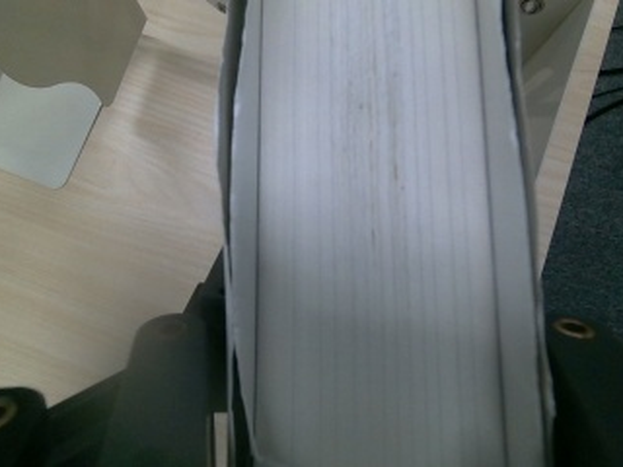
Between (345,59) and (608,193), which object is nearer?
(345,59)

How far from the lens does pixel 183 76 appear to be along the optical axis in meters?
0.32

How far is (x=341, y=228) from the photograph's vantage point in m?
0.07

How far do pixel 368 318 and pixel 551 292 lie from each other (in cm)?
104.0

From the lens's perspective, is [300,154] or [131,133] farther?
[131,133]

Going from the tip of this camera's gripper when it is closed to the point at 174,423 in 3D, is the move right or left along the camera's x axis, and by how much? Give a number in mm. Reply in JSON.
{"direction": "left", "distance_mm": 25}

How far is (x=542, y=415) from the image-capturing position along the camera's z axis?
0.205 feet

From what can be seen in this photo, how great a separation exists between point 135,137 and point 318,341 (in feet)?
0.97

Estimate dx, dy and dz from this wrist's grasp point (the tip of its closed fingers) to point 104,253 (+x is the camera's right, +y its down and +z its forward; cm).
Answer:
(-15.8, 0.6, 19.2)

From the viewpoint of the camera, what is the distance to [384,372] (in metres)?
0.07

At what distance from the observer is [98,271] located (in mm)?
303

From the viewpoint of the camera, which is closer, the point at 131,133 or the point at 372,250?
the point at 372,250

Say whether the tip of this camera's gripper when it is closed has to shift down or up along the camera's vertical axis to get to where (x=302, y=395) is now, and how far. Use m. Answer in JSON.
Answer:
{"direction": "down", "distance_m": 0.017}

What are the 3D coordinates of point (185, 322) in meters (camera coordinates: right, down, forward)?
(-0.023, 0.016, 0.076)

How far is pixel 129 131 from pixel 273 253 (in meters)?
0.29

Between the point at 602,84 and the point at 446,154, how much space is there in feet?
3.96

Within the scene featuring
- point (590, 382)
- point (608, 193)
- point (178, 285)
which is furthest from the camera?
point (608, 193)

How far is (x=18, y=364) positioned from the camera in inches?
11.53

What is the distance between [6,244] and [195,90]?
18.0 centimetres

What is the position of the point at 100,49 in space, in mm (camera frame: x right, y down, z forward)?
(-136, -119, 269)

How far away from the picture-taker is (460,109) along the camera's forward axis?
0.236 feet

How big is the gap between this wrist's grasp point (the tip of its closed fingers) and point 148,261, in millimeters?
229

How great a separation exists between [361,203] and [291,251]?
0.046ft

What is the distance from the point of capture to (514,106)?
0.07 m

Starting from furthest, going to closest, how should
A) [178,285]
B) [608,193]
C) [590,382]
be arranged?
[608,193], [178,285], [590,382]

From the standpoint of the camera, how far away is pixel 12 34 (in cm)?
20.1

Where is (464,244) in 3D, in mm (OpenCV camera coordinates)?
(25, 2, 69)
